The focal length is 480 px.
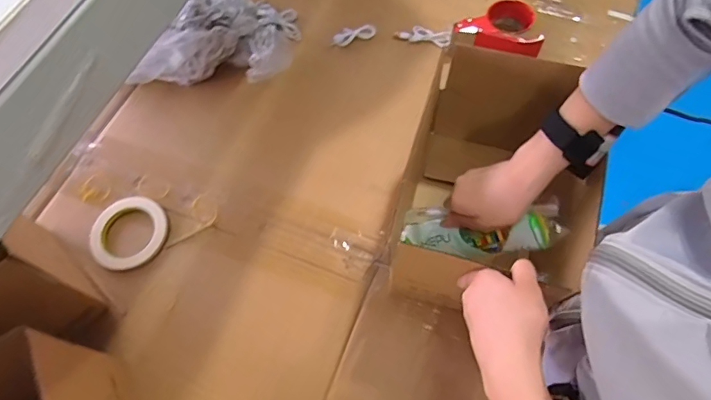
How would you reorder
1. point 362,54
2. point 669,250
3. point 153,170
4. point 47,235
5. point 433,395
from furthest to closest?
1. point 362,54
2. point 153,170
3. point 47,235
4. point 433,395
5. point 669,250

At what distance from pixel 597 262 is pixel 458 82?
356mm

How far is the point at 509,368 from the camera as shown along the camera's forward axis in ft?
1.16

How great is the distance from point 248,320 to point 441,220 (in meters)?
0.29

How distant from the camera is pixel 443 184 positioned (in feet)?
2.25

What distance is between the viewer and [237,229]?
688 mm

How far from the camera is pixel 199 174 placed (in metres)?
0.73

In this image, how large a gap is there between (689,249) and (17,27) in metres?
0.38

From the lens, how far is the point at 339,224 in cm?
68.1

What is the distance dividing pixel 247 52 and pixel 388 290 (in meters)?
0.48

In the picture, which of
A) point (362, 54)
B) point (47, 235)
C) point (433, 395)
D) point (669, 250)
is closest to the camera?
point (669, 250)

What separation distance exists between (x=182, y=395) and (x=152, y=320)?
4.44 inches

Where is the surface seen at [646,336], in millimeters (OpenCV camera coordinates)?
(158, 74, 260)

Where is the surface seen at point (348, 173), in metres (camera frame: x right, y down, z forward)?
(-0.011, -0.041, 0.727)

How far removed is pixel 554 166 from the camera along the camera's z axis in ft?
1.51

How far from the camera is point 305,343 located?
0.61 m

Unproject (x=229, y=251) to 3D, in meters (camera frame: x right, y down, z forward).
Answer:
(-0.179, 0.073, 0.677)

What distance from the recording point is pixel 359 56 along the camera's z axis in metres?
0.83

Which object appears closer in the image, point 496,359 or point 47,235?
point 496,359

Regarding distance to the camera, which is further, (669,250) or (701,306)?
(669,250)

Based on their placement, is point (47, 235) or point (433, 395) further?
point (47, 235)

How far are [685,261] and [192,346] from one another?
55.5 cm

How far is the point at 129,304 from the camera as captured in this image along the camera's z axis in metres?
0.65
